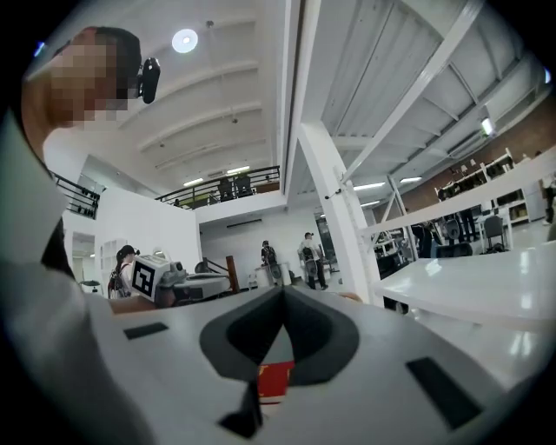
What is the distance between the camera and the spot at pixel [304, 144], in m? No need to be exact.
Around 1.28 meters.

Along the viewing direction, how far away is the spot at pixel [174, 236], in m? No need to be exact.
Estimated at 1.84 meters.

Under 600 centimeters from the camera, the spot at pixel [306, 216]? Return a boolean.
true

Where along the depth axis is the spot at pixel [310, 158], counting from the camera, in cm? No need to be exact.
Estimated at 122 centimeters.

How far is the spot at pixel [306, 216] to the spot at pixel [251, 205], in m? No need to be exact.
2.09 meters or so.

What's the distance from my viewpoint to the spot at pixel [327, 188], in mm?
1030 millimeters, roughly.

